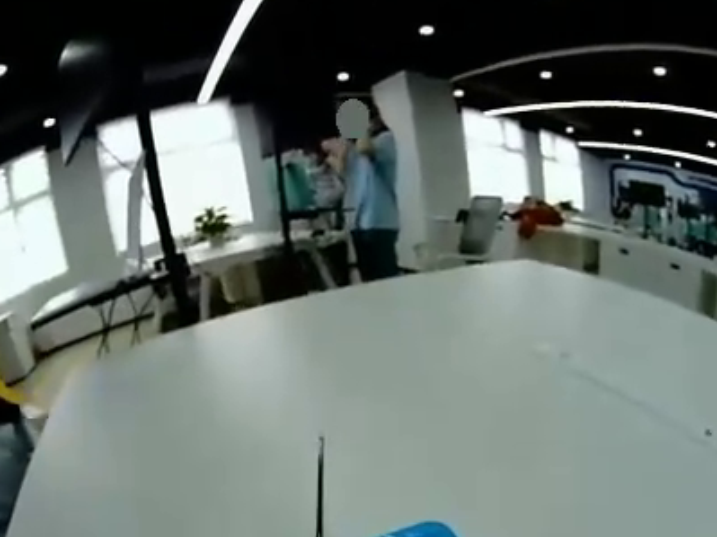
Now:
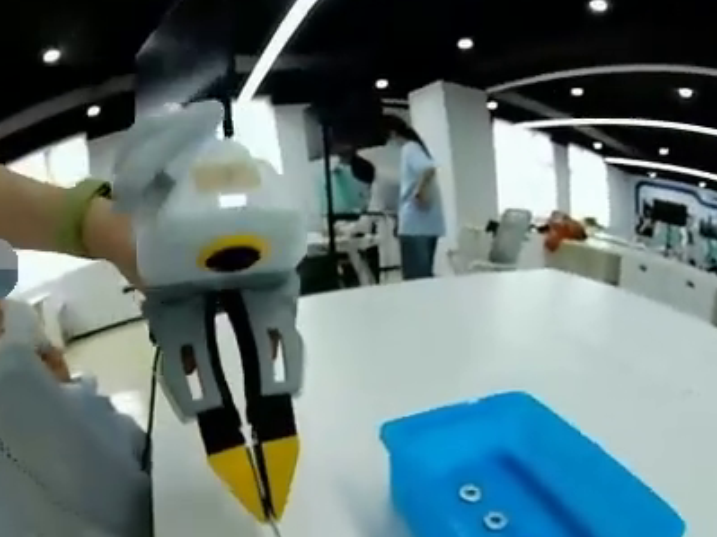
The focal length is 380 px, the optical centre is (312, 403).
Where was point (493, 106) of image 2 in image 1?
[459, 95]
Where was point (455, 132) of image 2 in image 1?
[420, 122]
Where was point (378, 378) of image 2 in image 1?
[267, 442]
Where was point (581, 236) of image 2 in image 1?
[556, 221]
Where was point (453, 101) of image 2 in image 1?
[417, 92]
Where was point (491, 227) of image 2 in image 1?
[461, 216]
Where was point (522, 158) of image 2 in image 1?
[491, 146]
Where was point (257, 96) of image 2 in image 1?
[215, 96]
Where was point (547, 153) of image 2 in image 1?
[517, 139]
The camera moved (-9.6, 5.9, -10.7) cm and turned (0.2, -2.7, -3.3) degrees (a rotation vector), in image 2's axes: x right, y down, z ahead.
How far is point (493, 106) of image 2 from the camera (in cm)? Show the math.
Same point in image 1: (459, 95)
Lens distortion: too large to triangulate
Depth ≈ 318.7 cm
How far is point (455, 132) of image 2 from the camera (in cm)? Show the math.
Same point in image 1: (420, 122)
Lens distortion: too large to triangulate
Depth ≈ 276.6 cm
